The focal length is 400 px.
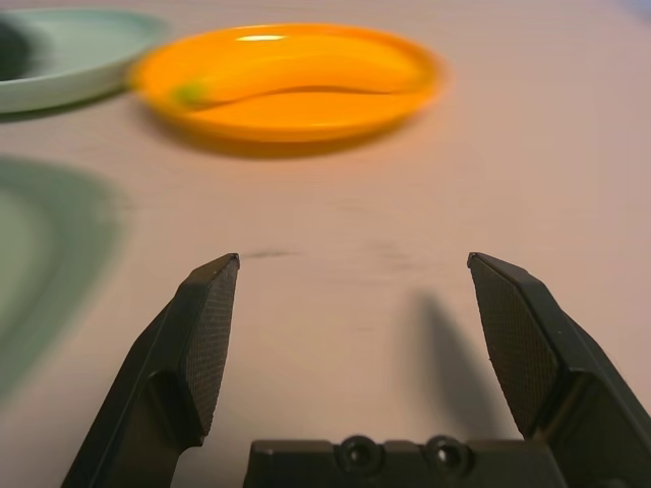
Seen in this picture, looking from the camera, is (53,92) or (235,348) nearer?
(235,348)

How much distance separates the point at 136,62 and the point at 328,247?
0.669 feet

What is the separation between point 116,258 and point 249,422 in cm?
8.8

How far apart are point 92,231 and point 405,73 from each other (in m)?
0.229

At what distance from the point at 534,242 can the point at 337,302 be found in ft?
0.320

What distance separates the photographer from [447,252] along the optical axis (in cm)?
17.1

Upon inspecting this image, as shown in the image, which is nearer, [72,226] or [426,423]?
[426,423]

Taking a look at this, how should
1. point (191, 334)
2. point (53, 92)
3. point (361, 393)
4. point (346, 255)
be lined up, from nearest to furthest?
point (191, 334) → point (361, 393) → point (346, 255) → point (53, 92)

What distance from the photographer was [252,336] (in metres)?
0.134

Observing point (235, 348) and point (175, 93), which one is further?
point (175, 93)

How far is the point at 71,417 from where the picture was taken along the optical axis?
0.110m

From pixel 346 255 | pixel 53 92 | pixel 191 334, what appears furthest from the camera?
pixel 53 92

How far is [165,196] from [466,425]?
156 mm

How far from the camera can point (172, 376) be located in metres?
0.077

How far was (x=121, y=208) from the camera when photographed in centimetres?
18.0

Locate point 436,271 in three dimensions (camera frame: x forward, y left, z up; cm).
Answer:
(16.2, -4.7, -1.1)

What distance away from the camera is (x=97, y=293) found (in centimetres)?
14.4

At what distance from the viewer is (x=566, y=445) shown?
0.264 ft

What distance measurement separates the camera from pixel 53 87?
0.227 metres

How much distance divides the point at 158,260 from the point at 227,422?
0.074m

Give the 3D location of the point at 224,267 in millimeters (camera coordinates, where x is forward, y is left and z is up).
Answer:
(113, 27, -7)

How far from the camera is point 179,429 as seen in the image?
0.277 feet

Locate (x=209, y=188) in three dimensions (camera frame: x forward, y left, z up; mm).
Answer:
(196, 54, 27)
